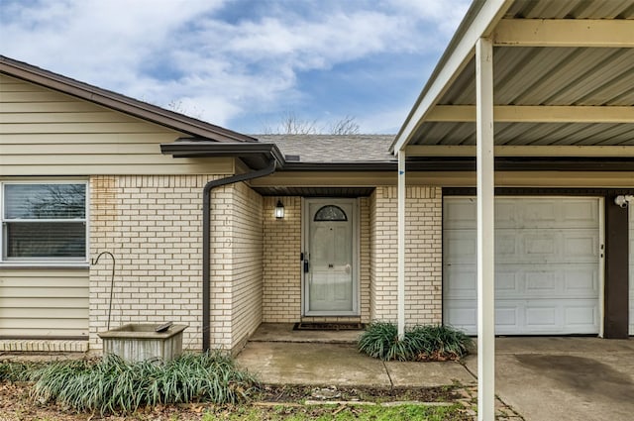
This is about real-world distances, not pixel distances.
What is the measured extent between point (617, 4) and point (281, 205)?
18.2 feet

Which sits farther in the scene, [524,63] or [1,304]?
[1,304]

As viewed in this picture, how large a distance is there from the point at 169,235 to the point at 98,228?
2.95 feet

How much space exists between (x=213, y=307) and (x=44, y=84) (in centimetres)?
332

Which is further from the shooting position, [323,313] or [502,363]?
[323,313]

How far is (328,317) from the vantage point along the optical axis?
24.8 ft

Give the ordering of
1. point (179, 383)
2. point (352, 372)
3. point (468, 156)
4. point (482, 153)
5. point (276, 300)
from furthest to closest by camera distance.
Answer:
1. point (276, 300)
2. point (468, 156)
3. point (352, 372)
4. point (179, 383)
5. point (482, 153)

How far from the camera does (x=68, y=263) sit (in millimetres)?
5469

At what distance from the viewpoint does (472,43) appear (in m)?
2.92

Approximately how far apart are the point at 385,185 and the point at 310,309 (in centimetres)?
271

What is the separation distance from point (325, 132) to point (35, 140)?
14.7 m

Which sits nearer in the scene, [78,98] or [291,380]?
[291,380]

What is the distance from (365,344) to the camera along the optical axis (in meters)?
5.60

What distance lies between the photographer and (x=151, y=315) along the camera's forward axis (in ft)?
17.3

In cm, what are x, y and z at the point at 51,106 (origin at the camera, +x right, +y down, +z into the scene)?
(-330, -129, 536)

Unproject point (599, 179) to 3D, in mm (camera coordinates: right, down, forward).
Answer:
(4196, -456, 6418)

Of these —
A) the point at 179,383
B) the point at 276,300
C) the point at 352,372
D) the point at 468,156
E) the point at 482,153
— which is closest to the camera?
the point at 482,153

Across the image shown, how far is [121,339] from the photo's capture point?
14.1 ft

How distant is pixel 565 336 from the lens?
6.56 meters

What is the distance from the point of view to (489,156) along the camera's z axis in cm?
289

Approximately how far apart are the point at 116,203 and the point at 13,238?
4.86ft

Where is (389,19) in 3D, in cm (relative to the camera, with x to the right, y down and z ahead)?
(259, -681, 1540)

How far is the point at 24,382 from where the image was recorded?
14.3 ft
